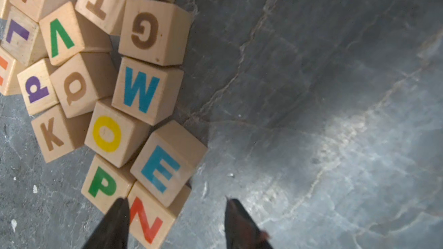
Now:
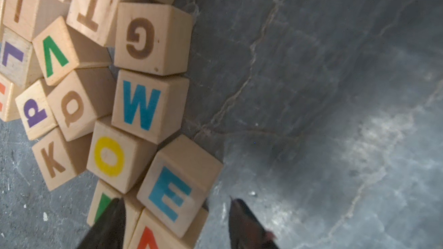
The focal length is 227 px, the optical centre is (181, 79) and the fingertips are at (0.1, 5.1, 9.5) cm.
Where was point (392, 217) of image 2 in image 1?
[341, 198]
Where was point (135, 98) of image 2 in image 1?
[135, 84]
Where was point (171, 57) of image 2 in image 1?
[171, 50]
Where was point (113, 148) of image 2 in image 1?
[111, 127]
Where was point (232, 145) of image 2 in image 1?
[216, 132]
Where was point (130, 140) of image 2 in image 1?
[128, 121]
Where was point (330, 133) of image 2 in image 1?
[300, 127]
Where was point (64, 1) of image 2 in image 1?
out of view
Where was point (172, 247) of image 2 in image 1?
[159, 215]
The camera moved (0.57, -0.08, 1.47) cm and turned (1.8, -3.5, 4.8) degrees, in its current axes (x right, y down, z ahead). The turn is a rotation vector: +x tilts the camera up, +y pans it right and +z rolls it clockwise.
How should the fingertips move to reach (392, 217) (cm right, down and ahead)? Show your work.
Same point in image 1: (341, 198)
Lens distortion: small
Corrected for the turn = (341, 198) rotated by (-1.8, 3.5, -4.8) degrees = (376, 198)
Parallax in y = 198 - 217 = -19 px
Pixels from centre = 198 - 79 = 119 px
Depth = (focal length * move down - pixels from centre * move ahead) / parallax = (227 * (-0.08) - 119 * 1.47) / (-19) = (-18.16 - 174.93) / (-19) = -193.09 / (-19) = 10.2 cm
Right of the camera ≈ 9.5 cm
Down from the camera ≈ 5.8 cm
Offset = (right, down, depth) - fingertips = (9.5, 5.8, 10.2) - (0.1, 5.1, 9.5) = (9.4, 0.7, 0.7) cm
Would closing now pinch that exact spot? no
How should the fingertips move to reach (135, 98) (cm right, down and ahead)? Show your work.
Same point in image 1: (135, 84)
Lens distortion: small
Corrected for the turn = (135, 84) rotated by (-1.8, 3.5, -4.8) degrees = (150, 94)
Parallax in x = 150 - 135 = 15 px
Pixels from centre = 150 - 181 = -31 px
Depth = (focal length * move right - pixels from centre * move ahead) / parallax = (227 * 0.57 - (-31) * 1.47) / 15 = (129.39 - (-45.57)) / 15 = 174.96 / 15 = 11.7 cm
Right of the camera = (x - centre x) * depth / focal length = (135 - 181) * 11.7 / 227 = -2.4 cm
Down from the camera = (y - centre y) * depth / focal length = (98 - 79) * 11.7 / 227 = 1.0 cm
Offset = (right, down, depth) - fingertips = (-2.4, 1.0, 11.7) - (0.1, 5.1, 9.5) = (-2.5, -4.1, 2.2) cm
Would closing now pinch that exact spot? no
